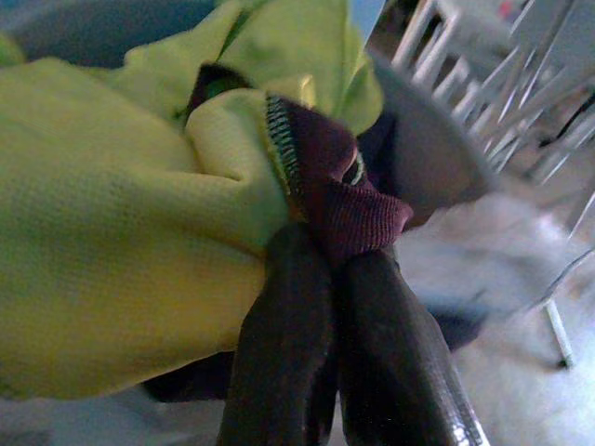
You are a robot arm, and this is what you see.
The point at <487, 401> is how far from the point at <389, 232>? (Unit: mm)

roughly 912 mm

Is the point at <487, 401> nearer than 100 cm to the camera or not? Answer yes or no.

yes

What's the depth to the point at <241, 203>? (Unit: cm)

roughly 8.6 cm

